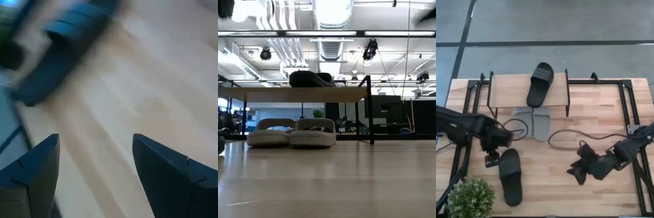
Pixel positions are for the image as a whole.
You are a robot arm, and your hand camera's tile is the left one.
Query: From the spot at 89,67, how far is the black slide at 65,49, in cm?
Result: 6.0
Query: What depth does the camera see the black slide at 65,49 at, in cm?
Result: 36.3
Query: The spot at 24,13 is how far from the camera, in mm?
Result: 508
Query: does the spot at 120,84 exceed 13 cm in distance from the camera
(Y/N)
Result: Y
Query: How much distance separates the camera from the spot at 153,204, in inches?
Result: 3.5
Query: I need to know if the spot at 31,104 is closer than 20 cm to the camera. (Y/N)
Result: N
